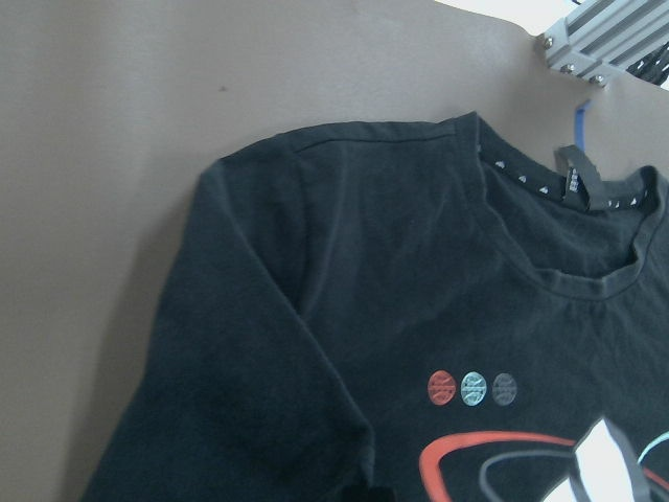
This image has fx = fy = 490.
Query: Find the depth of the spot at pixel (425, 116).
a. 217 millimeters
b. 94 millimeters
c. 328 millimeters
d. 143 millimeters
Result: c.
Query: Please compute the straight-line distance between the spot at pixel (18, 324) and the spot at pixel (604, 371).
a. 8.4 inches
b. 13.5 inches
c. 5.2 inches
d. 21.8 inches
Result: b.
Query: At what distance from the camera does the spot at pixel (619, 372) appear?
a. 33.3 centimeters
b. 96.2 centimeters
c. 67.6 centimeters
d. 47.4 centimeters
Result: a.
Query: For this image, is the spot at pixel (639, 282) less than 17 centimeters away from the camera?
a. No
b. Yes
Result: a.
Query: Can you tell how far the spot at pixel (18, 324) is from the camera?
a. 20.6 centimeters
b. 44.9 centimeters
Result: a.
